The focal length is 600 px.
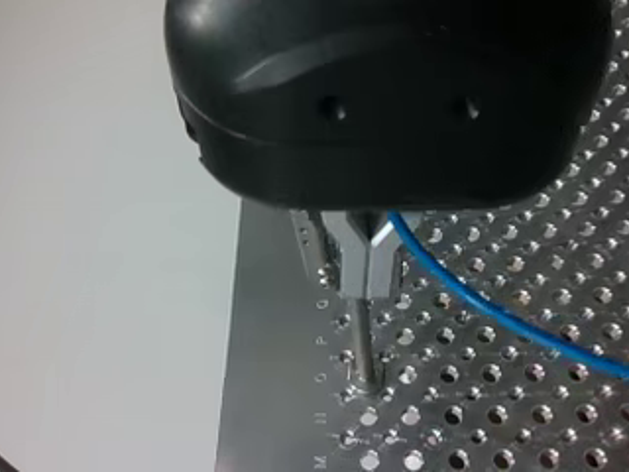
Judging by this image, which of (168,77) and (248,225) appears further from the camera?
(168,77)

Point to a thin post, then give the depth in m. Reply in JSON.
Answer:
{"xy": [362, 349], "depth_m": 0.251}

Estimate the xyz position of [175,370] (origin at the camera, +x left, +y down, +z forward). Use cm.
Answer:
(7.2, 7.0, 30.8)

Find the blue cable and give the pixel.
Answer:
(527, 329)

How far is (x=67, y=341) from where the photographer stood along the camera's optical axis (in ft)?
1.06

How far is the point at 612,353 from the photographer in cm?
28.6

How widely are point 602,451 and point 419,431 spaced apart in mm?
81

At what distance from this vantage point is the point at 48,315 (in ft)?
1.10

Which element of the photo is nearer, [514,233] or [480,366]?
[480,366]

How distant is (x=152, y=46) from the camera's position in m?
0.45

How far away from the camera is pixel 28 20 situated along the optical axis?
1.569 feet

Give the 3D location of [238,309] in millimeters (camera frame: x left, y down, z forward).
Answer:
(41, 40, 322)

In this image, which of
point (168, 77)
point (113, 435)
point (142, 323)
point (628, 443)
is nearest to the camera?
point (628, 443)

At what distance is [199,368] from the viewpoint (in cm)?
30.7

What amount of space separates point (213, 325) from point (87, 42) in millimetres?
267

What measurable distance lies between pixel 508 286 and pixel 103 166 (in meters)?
0.26

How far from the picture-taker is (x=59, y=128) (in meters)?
0.41

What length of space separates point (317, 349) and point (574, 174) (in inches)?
7.06

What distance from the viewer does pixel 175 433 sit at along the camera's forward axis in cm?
29.1
